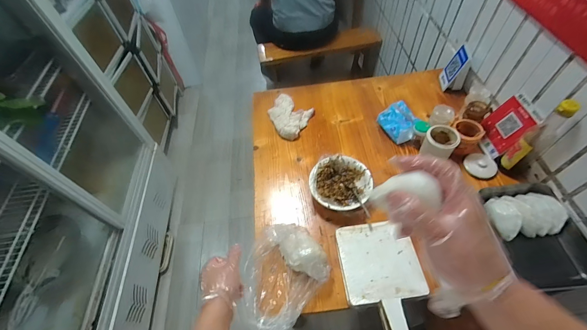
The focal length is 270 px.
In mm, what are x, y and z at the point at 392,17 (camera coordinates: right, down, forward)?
(546, -808, 1503)

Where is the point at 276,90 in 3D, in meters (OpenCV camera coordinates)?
(-0.066, -0.290, 1.066)

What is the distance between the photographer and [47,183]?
840mm

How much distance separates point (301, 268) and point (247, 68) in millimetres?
1914

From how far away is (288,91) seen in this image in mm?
1054

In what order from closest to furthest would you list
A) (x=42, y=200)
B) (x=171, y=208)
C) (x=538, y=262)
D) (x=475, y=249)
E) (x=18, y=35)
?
1. (x=475, y=249)
2. (x=538, y=262)
3. (x=42, y=200)
4. (x=18, y=35)
5. (x=171, y=208)

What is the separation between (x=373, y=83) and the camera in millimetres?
1063

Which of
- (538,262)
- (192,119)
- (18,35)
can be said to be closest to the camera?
(538,262)

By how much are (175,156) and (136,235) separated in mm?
688

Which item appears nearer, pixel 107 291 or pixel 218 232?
pixel 107 291

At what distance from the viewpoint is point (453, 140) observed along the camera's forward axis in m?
0.786

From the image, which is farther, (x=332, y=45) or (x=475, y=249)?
(x=332, y=45)

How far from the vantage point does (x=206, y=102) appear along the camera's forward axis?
2.111 m

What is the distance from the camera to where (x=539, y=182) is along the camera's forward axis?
2.395 ft

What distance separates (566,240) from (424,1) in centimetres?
103.3

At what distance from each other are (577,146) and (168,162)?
1679 millimetres

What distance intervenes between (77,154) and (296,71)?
1600 millimetres

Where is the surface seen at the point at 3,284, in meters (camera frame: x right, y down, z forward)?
(-0.729, 0.301, 0.688)

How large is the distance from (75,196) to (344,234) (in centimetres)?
92.0

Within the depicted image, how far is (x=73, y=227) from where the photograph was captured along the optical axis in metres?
0.960

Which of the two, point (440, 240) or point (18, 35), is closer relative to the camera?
point (440, 240)

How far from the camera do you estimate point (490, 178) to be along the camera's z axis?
30.68 inches

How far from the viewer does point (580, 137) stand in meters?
0.618
